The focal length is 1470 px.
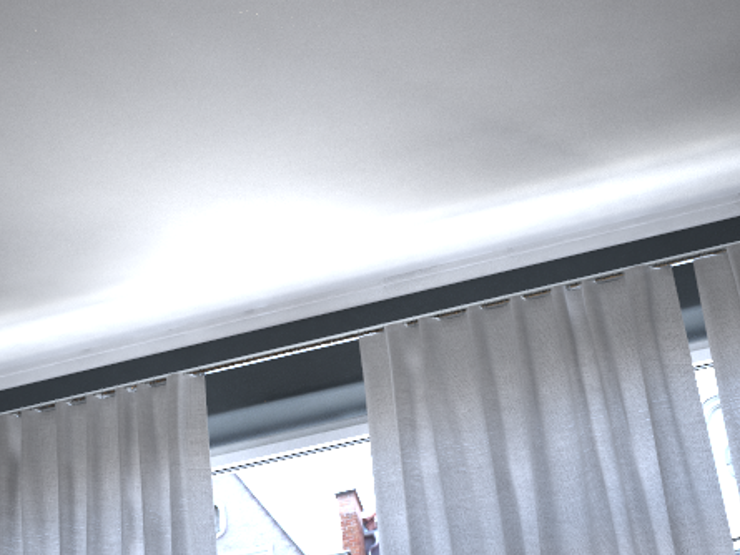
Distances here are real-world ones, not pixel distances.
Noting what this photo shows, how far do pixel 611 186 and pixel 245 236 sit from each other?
952mm

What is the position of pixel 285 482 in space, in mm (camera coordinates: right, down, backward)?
(-241, 586, -4242)

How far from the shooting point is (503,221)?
3.89 meters

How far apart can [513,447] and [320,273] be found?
770 millimetres

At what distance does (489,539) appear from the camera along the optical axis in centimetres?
358

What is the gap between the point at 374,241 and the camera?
3919 millimetres

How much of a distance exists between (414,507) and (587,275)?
32.1 inches

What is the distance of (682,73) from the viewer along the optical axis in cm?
332

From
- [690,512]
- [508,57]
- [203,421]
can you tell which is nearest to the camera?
[508,57]

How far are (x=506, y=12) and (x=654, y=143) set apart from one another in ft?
2.39

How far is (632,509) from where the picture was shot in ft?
11.3

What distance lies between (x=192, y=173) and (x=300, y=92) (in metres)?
0.41

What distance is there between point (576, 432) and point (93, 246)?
1.30m

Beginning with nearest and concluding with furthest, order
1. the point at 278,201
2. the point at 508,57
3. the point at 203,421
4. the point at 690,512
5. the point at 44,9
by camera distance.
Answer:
the point at 44,9, the point at 508,57, the point at 690,512, the point at 278,201, the point at 203,421

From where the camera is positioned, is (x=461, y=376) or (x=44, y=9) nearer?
(x=44, y=9)

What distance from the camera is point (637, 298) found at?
11.9 feet

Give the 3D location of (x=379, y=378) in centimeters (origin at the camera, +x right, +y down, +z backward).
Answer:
(3, 26, -384)

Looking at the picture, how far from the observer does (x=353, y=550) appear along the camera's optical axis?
4095 mm

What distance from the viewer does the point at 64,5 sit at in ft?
9.46

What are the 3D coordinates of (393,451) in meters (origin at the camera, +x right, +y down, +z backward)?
(0.06, 0.44, -3.75)

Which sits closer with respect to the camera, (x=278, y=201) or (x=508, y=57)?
(x=508, y=57)

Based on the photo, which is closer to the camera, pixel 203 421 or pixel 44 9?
pixel 44 9

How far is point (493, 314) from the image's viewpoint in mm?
3809
